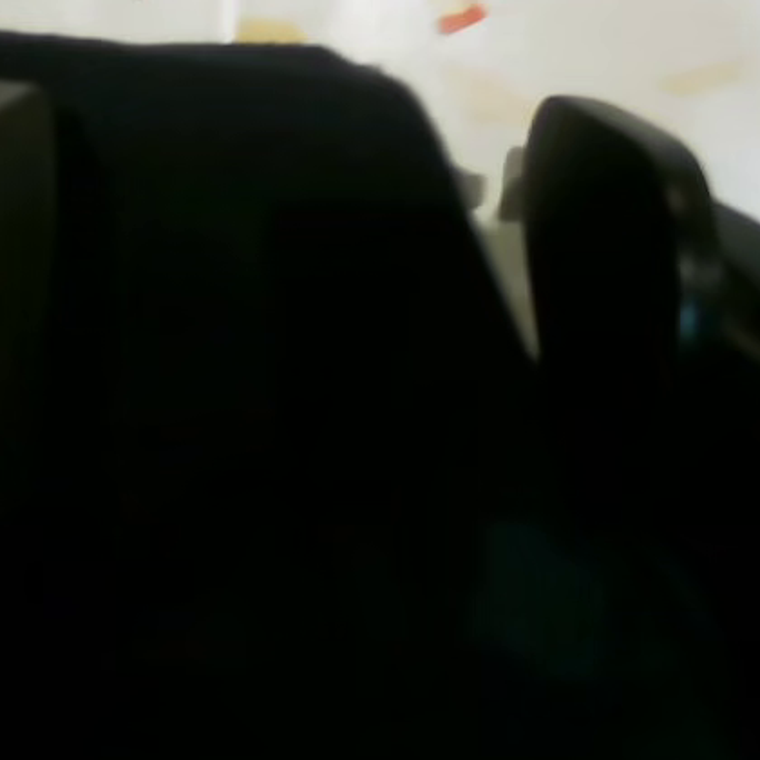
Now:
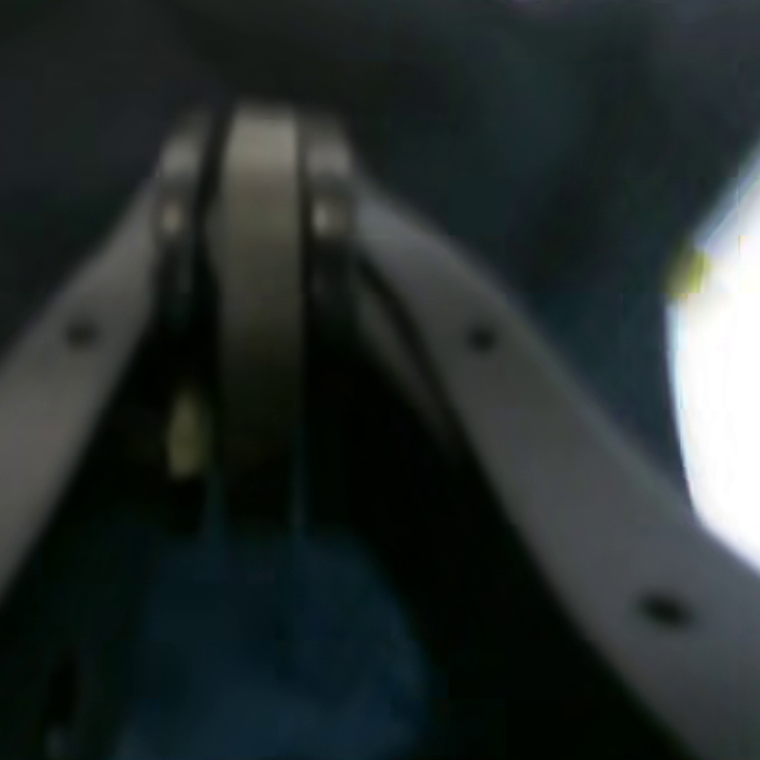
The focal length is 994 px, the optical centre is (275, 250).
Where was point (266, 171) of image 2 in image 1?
moved
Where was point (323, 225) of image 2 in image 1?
moved
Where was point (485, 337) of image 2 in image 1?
on the gripper
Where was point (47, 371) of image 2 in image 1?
on the gripper
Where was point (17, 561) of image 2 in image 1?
on the gripper
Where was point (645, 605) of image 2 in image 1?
on the gripper
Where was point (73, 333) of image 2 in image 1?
on the gripper
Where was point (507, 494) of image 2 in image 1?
on the gripper
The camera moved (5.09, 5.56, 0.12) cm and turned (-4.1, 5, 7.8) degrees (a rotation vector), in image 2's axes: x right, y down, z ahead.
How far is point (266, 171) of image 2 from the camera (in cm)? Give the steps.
Match in image 1: it moved, so can't triangulate
Estimated depth ≈ 9.8 cm
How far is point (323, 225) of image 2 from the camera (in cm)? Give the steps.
Match in image 1: it moved, so can't triangulate
Estimated depth ≈ 9.6 cm
